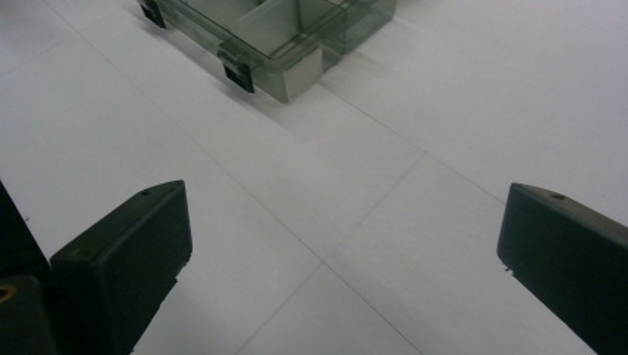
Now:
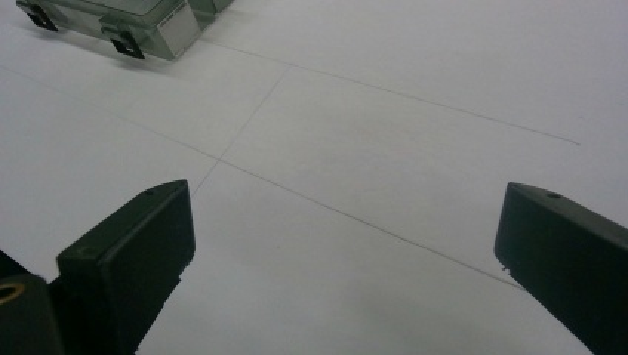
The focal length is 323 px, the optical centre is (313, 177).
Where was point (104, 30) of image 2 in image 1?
[221, 55]
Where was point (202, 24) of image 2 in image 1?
[326, 65]
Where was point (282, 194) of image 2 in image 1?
[393, 340]
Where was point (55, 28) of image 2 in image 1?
[163, 25]
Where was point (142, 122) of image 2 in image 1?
[239, 176]
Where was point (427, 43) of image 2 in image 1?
[608, 174]
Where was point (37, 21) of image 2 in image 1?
[148, 14]
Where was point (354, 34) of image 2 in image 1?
[510, 132]
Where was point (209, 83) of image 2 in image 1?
[323, 148]
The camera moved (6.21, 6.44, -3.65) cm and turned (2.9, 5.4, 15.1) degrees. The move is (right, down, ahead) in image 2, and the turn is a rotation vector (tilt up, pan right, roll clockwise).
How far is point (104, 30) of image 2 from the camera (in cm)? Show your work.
Same point in image 1: (221, 55)
Lens distortion: small
Corrected for the turn = (221, 55) rotated by (-2.9, -5.4, -15.1) degrees = (162, 102)
Shift in y = 102 − 30 = 72 px
Pixels from centre = 102 − 177 = -75 px
Depth = (focal length × move down − pixels from centre × move ahead) ÷ shift = (323 × 6.44 − (-75) × (-3.65)) ÷ 72 = (2080.12 − 273.75) ÷ 72 = 1806.37 ÷ 72 = 25.1 cm
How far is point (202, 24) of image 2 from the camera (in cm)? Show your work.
Same point in image 1: (326, 65)
Lens distortion: small
Corrected for the turn = (326, 65) rotated by (-2.9, -5.4, -15.1) degrees = (269, 87)
Shift in x = 269 − 202 = 67 px
Pixels from centre = 269 − 313 = -44 px
Depth = (focal length × move right − pixels from centre × move ahead) ÷ shift = (323 × 6.21 − (-44) × (-3.65)) ÷ 67 = (2005.83 − 160.6) ÷ 67 = 1845.23 ÷ 67 = 27.5 cm
